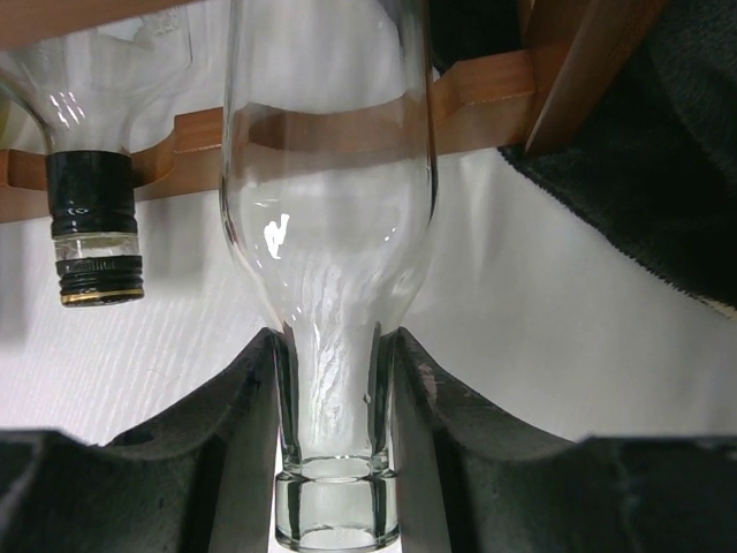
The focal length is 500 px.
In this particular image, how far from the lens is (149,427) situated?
7.8 centimetres

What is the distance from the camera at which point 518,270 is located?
187 millimetres

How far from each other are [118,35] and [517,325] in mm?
187

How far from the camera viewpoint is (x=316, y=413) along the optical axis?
120mm

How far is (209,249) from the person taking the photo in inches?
8.20

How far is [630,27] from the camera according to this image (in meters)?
0.10

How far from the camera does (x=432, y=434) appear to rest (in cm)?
7.9

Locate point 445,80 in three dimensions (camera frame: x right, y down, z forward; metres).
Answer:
(0.024, -0.062, 0.158)

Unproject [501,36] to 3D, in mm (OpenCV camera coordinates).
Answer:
(49, -88, 184)

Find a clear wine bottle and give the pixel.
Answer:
(329, 207)

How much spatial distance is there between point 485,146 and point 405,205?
0.07m

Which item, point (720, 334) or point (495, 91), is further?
point (720, 334)

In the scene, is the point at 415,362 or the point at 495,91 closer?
the point at 415,362

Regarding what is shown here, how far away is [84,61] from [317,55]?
3.91 inches

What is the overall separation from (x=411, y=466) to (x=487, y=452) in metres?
0.04

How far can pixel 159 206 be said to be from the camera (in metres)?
0.21

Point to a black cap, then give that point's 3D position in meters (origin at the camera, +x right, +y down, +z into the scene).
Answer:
[93, 220], at (-0.095, -0.019, 0.168)

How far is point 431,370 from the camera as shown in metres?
0.11

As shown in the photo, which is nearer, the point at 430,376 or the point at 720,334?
the point at 430,376
